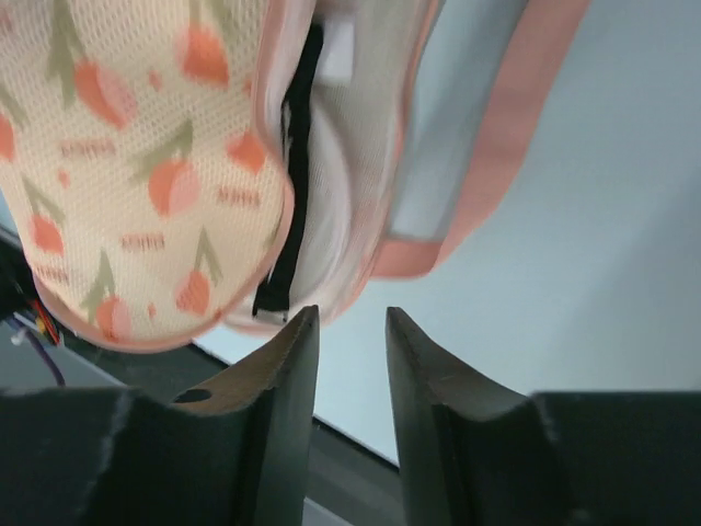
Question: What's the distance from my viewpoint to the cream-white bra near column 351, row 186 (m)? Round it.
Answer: Maybe 0.18 metres.

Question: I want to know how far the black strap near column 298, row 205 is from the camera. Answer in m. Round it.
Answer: It's 0.19 metres away.

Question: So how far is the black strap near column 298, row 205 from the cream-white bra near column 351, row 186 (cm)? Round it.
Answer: Looks like 3 centimetres.

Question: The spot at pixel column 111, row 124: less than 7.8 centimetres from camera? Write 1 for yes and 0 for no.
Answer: 0

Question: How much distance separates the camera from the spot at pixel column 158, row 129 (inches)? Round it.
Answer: The depth is 7 inches.

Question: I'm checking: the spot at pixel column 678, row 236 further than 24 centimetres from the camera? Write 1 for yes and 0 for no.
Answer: 0

